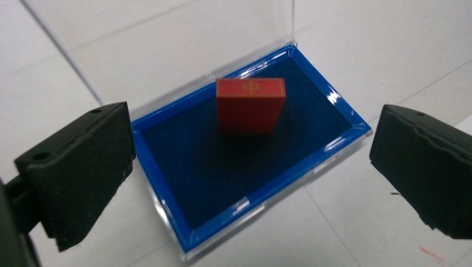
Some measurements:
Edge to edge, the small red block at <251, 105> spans 3.3 centimeters.
